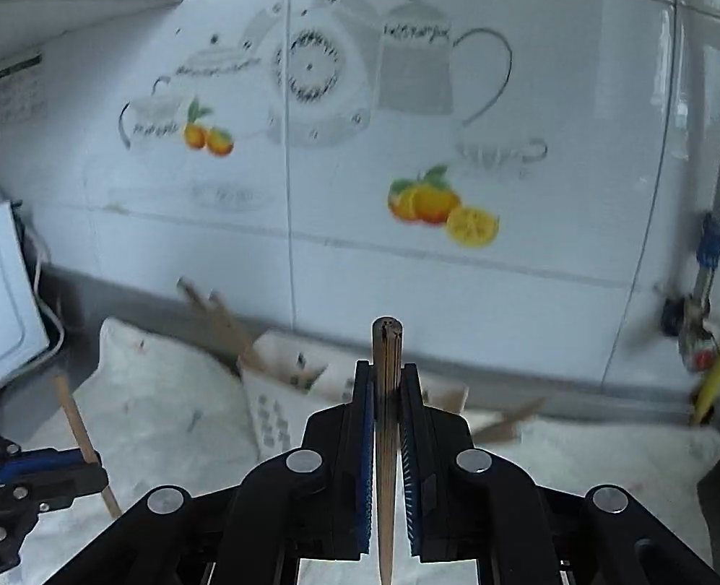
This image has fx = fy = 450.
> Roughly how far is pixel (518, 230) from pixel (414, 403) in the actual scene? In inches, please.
approx. 12 inches
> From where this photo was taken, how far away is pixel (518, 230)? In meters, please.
approx. 0.36 meters
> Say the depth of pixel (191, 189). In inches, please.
approx. 18 inches
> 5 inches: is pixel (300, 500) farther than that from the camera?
nope
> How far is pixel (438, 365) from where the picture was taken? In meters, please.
approx. 0.44 meters
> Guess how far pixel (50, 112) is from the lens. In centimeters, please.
approx. 48 centimeters
